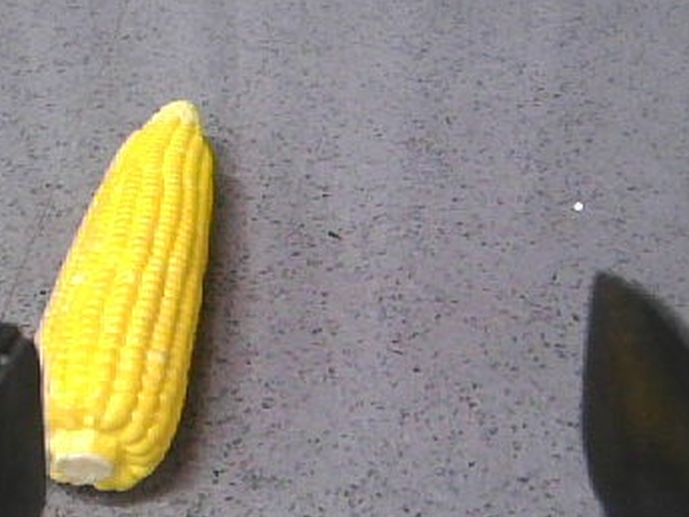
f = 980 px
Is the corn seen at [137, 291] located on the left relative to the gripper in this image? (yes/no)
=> Yes
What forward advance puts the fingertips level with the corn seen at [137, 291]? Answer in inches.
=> 7 inches
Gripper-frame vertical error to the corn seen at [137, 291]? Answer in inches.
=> Down: 4 inches
